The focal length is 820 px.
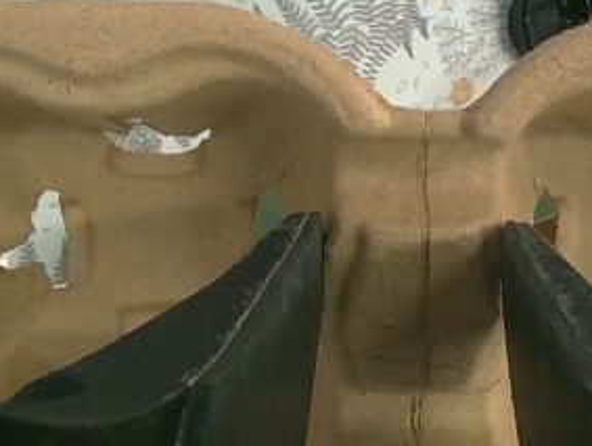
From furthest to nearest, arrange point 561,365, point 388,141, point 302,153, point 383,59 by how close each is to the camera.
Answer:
point 383,59
point 302,153
point 388,141
point 561,365

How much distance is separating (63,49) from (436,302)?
0.249ft

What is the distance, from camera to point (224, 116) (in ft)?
0.534

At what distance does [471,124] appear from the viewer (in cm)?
13.6

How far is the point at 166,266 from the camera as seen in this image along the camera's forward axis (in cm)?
18.9

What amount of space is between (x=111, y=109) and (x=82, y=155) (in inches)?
1.61

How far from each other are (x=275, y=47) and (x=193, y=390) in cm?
7.5

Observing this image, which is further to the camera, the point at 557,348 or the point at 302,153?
the point at 302,153

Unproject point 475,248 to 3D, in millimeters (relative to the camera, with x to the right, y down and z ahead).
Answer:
(32, 4, 142)

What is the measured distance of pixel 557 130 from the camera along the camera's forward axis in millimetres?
160

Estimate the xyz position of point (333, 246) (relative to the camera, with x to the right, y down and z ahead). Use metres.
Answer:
(0.007, 0.004, 0.148)

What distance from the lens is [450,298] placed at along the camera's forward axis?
5.70 inches

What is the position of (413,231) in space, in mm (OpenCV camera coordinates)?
(21, 1, 143)

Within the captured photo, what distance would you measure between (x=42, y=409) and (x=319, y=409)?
93 millimetres

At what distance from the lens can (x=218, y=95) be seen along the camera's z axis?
14.9 centimetres

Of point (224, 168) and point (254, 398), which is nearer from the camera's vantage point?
point (254, 398)

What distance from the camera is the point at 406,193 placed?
143mm

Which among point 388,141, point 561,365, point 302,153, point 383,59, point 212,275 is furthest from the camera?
point 383,59

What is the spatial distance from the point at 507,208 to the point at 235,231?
64mm

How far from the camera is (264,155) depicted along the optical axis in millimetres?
173

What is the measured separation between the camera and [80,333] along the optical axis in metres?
0.190

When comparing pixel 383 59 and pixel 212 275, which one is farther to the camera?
pixel 383 59
